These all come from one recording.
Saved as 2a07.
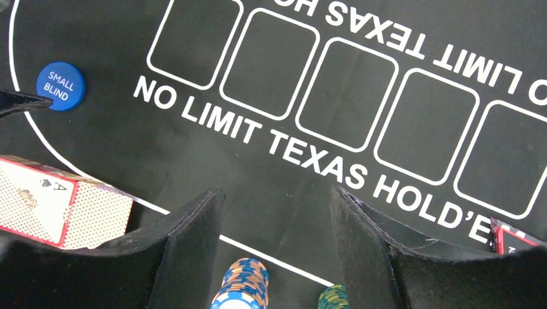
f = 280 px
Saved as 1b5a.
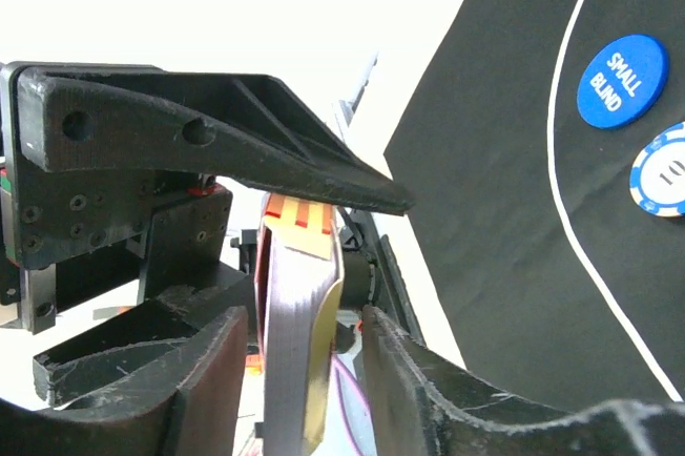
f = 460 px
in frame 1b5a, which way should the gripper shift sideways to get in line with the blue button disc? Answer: Right.
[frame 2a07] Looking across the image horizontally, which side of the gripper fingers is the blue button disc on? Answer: Left.
